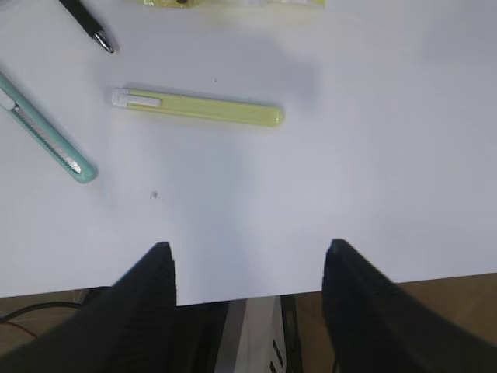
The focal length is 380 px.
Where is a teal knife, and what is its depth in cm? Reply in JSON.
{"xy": [46, 132], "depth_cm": 30.0}
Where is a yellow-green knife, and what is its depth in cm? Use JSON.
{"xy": [200, 109], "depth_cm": 28.6}
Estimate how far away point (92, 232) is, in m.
0.32
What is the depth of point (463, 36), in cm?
27.3
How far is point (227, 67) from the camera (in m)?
0.29
